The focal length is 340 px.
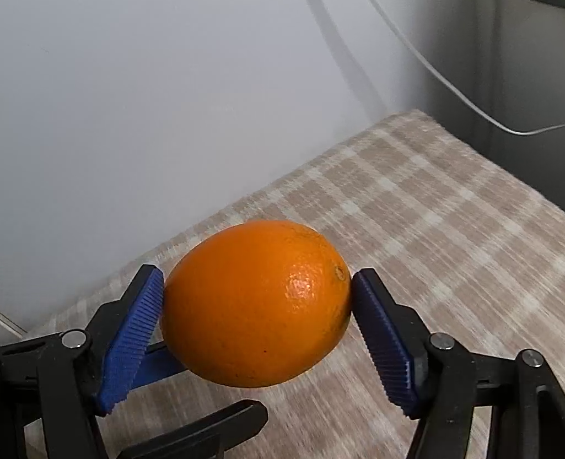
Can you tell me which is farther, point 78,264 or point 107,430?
point 78,264

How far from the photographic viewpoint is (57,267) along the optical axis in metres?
0.246

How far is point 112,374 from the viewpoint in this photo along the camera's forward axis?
0.222 feet

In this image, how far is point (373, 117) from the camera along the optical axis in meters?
0.312

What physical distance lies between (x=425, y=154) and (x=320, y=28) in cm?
13.5

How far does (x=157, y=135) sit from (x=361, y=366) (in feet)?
0.660

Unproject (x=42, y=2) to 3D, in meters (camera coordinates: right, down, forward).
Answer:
(-0.141, -0.130, 0.128)

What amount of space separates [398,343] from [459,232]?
0.167 meters

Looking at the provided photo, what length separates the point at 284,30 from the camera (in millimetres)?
217

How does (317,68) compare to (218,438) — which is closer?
(218,438)

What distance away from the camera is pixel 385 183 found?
261mm

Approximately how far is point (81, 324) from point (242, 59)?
0.244 meters

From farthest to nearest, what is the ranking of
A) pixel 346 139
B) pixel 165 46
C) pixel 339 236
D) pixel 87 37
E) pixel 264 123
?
pixel 346 139 > pixel 264 123 > pixel 339 236 > pixel 165 46 > pixel 87 37

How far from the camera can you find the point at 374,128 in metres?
0.302

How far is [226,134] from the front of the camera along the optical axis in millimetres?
250

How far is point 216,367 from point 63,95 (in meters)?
0.190

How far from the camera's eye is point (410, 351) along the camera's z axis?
0.240ft

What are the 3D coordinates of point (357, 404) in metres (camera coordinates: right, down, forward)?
(0.041, 0.095, 0.162)

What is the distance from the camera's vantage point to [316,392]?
0.565ft

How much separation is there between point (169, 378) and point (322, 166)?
20.6cm

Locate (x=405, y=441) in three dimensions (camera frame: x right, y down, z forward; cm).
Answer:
(6.5, 11.1, 14.2)

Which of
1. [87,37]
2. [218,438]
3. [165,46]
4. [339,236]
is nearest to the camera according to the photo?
[218,438]

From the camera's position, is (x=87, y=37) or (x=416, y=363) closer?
(x=416, y=363)
